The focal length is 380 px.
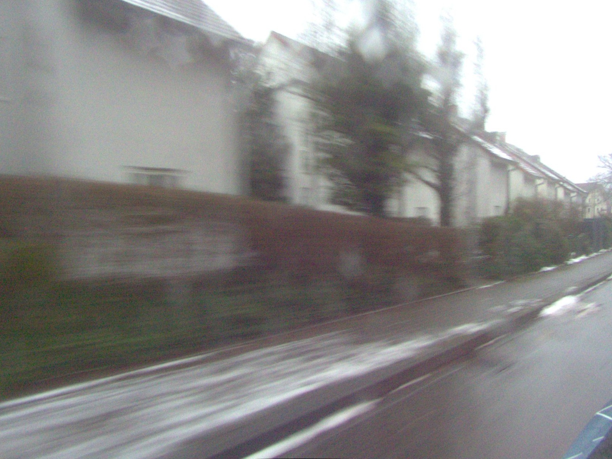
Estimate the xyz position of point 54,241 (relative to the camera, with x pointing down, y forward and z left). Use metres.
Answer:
(0.10, 3.18, 2.12)

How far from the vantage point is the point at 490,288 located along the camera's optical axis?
8245 millimetres

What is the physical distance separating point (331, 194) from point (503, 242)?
523cm

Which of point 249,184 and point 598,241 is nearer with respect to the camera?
point 249,184

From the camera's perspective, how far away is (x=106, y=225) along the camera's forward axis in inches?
138

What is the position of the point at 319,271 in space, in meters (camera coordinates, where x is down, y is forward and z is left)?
(0.57, 5.37, -0.18)

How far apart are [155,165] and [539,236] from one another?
39.5 feet

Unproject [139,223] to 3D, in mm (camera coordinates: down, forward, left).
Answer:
(-52, 3626, 1600)

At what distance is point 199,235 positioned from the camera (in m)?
4.38

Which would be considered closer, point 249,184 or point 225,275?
point 225,275

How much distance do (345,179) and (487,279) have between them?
422cm

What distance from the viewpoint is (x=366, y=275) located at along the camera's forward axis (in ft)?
19.4

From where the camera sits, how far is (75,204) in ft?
10.6

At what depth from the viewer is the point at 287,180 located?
16.0 m

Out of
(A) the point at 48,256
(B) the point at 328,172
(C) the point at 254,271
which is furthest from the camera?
(B) the point at 328,172

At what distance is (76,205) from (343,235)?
3575 millimetres

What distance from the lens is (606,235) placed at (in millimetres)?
23580

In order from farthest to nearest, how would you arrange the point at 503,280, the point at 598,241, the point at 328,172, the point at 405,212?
the point at 598,241
the point at 405,212
the point at 503,280
the point at 328,172

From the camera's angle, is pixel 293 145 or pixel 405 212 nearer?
pixel 405 212

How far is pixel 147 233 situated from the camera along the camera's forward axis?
3723 mm

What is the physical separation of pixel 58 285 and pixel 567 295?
8722 millimetres

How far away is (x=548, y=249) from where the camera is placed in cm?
1255

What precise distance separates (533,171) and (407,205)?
15.0m
